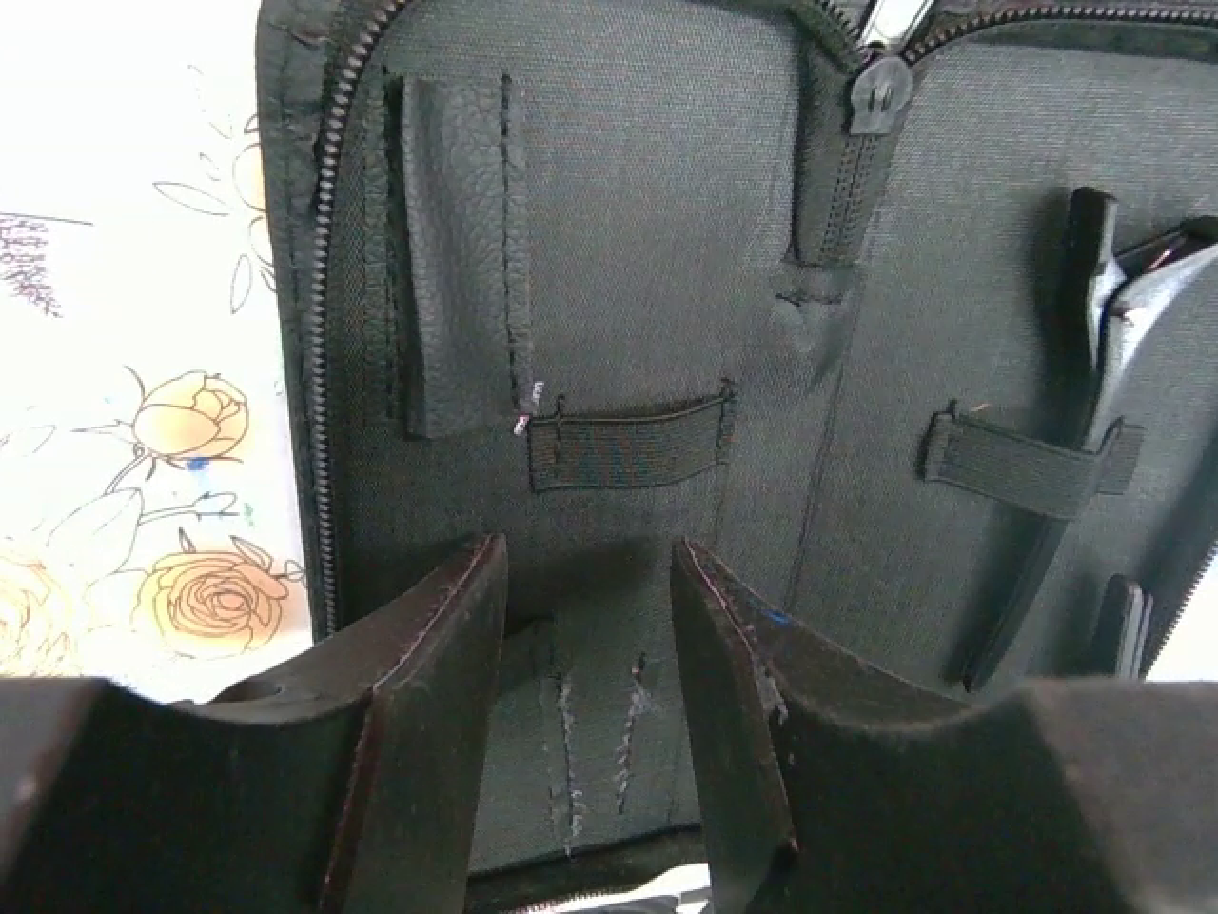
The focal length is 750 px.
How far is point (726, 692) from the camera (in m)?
0.085
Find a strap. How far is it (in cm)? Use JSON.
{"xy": [661, 448], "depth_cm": 15.4}
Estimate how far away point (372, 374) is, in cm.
13.1
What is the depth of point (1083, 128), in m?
0.147
